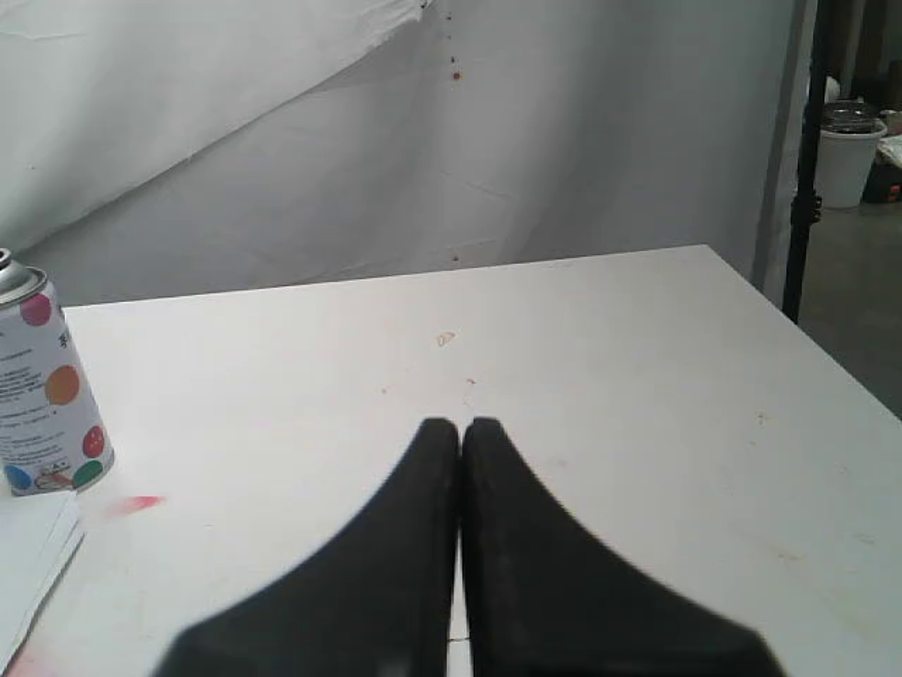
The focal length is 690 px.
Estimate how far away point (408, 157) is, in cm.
91.8
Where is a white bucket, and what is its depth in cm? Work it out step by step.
Pixel: (843, 154)
Edges: (844, 208), (853, 134)
Apparent size = √((853 - 844)² + (208 - 134)²) = 75 px
True size ≈ 24.7 cm
Depth = focal length · true size / apparent size = 690 · 24.7 / 75 = 227.2 cm
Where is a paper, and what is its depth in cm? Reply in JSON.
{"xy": [42, 532], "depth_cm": 39.5}
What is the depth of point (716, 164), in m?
0.962
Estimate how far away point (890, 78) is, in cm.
241.8
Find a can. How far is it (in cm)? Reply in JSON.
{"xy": [54, 440], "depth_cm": 41.2}
